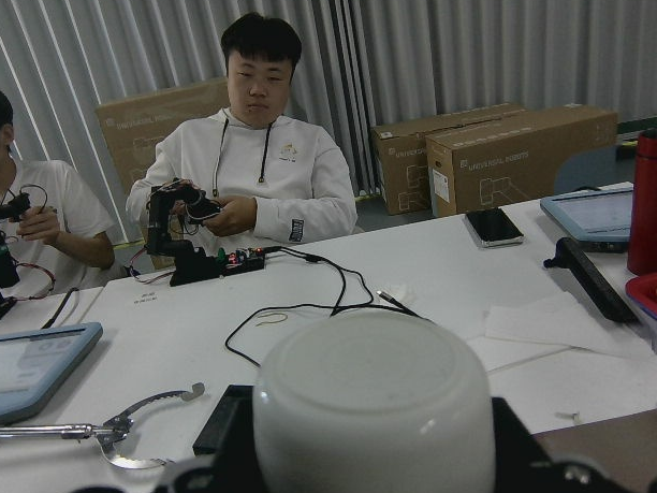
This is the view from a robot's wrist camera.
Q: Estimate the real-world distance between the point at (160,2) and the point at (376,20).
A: Roughly 49.2 in
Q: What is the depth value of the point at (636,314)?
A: Roughly 26.8 in
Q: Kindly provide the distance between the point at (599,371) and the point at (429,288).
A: Roughly 11.8 in
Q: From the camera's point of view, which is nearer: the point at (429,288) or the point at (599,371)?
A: The point at (599,371)
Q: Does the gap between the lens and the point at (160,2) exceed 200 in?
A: No
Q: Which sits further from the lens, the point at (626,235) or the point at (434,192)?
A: The point at (434,192)
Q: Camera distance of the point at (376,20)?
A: Roughly 117.3 in
